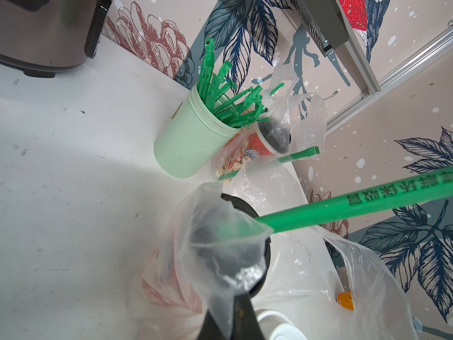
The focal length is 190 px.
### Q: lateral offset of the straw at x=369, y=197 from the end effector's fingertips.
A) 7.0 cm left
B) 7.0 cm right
B)

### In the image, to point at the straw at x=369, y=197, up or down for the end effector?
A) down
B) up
B)

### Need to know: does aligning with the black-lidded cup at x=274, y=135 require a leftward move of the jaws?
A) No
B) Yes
A)

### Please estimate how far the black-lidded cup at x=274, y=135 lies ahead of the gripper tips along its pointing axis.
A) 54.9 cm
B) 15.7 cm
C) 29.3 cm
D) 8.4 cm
C)

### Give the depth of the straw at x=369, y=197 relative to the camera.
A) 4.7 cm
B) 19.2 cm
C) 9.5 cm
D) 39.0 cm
C)

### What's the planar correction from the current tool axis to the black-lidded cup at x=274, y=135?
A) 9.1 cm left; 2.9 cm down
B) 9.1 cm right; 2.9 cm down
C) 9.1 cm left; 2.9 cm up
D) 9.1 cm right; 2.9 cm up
B)

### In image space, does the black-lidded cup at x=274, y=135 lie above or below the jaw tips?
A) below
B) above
B)

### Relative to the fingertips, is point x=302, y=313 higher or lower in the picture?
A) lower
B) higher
A)

